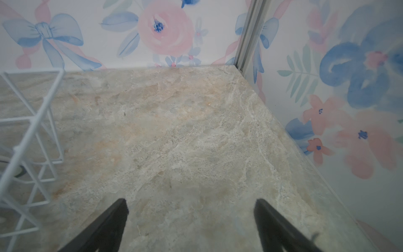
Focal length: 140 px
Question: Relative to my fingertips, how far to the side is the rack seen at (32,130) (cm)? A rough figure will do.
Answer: left 12 cm

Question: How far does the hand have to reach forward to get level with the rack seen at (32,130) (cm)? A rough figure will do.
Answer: about 3 cm

